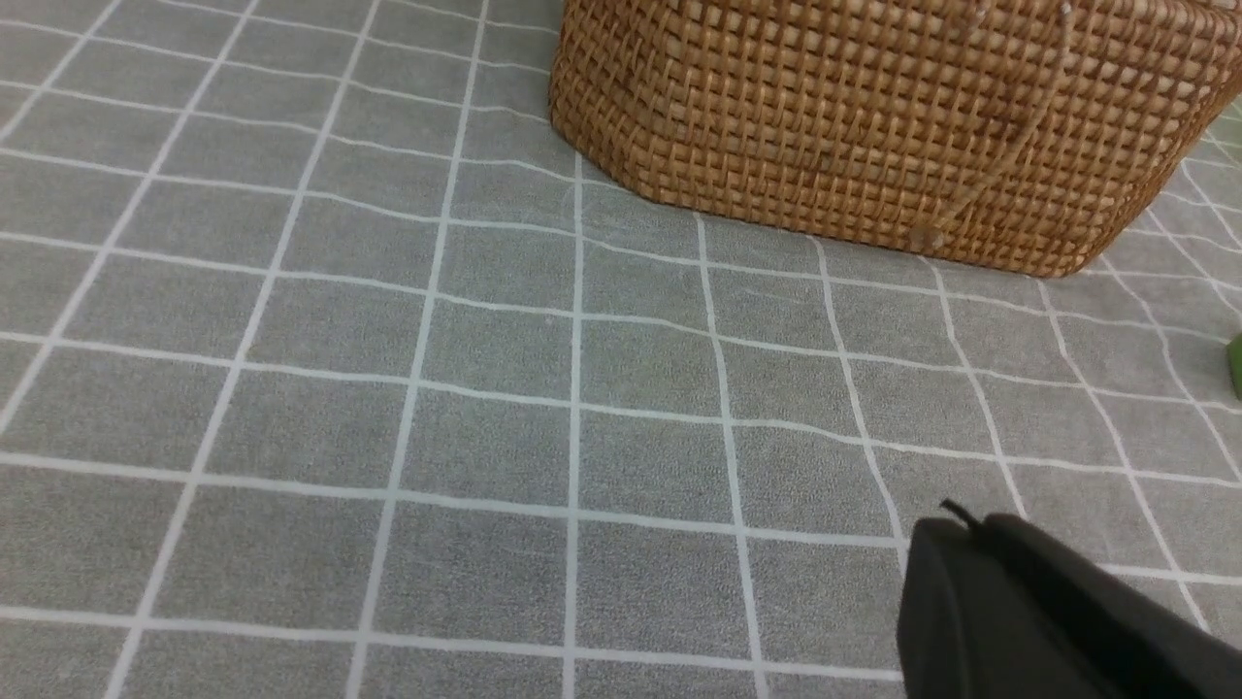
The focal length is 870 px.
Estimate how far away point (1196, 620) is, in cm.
28.6
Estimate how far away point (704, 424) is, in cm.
29.1
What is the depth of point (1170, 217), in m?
0.501
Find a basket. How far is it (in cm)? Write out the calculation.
Location: (873, 117)
Edge pixels: (565, 138), (1198, 138)
Size in pixels = 1198 - 565 = 633 px
Physical size ≈ 25.0 cm
Depth = focal length * physical size / size in pixels = 870 * 25.0 / 633 = 34.4 cm
